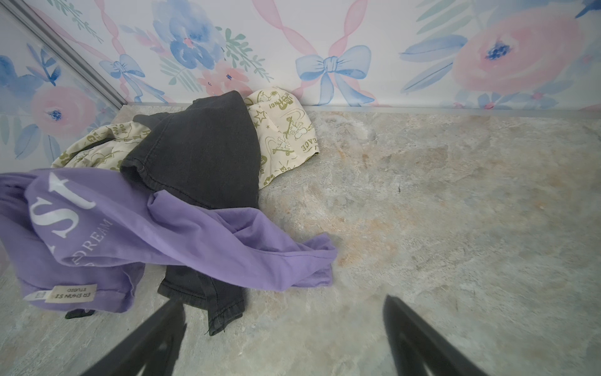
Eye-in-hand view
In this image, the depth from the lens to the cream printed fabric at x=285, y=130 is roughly 0.434 m.
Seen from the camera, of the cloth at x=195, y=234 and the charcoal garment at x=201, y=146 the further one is the charcoal garment.
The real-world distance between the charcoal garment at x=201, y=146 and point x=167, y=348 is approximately 0.303 m.
